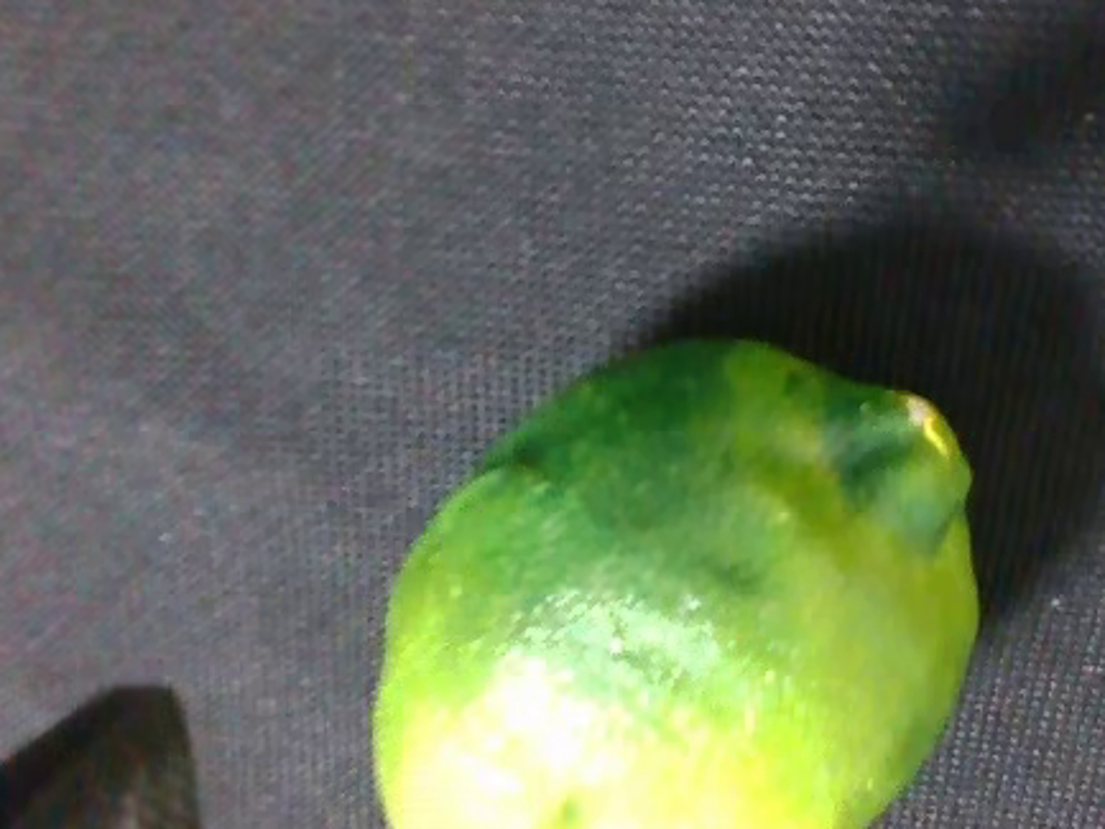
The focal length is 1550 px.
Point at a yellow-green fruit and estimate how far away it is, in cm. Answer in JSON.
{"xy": [682, 626], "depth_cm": 15.8}
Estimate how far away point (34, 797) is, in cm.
9.1
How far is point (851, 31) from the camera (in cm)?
18.5
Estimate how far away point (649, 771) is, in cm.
16.2
